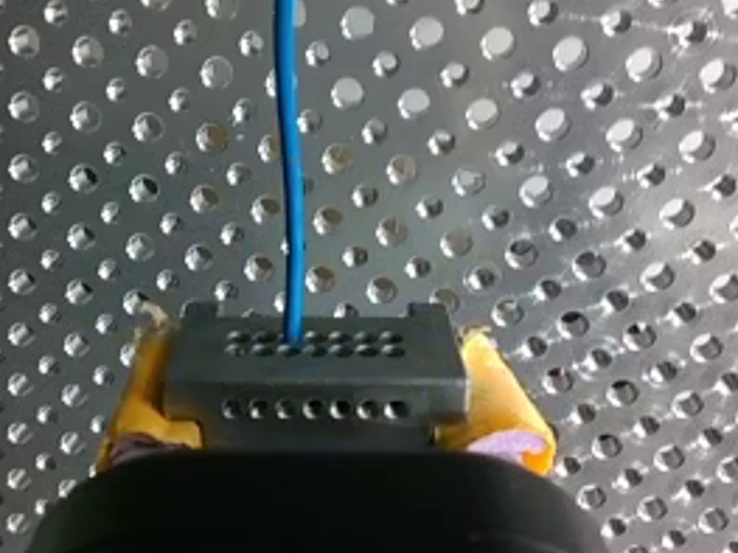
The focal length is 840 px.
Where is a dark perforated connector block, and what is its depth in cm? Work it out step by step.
Location: (357, 388)
Opposite edges: (166, 377), (464, 377)
Size in pixels = 464 - 166 = 298 px
Physical size ≈ 4.1 cm
Distance from the camera = focal length · physical size / size in pixels = 840 · 4.1 / 298 = 11.6 cm
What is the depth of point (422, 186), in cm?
25.7
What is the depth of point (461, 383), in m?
0.115
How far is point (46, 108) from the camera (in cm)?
26.5
